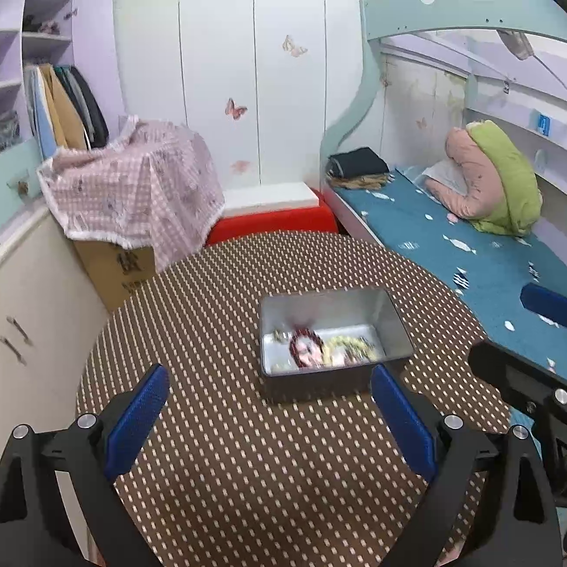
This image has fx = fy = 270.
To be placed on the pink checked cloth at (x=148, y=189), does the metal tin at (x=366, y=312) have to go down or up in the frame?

up

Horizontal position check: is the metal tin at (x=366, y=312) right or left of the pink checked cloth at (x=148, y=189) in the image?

right

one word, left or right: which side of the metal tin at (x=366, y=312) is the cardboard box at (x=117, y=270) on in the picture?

left

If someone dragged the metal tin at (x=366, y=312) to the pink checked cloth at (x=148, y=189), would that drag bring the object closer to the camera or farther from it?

farther

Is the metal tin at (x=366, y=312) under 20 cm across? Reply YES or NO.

YES

